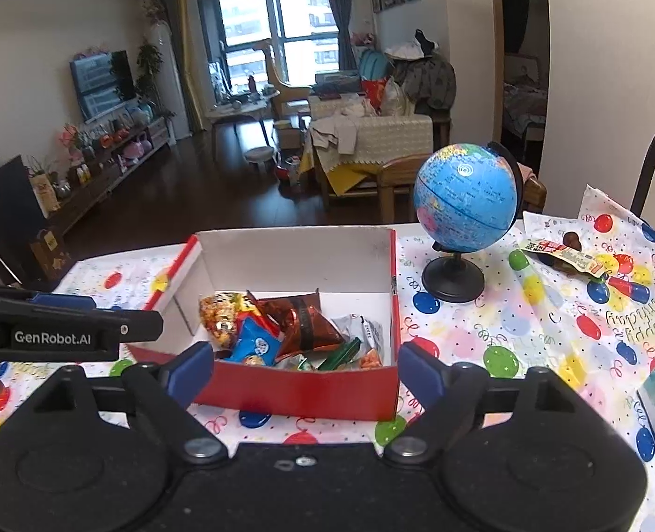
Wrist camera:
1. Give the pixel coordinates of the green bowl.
can't see any green bowl
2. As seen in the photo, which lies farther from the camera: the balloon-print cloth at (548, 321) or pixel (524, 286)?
pixel (524, 286)
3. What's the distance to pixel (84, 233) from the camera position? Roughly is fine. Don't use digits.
two hundred thirty-nine centimetres
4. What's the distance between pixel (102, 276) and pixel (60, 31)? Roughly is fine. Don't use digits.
three hundred forty-seven centimetres
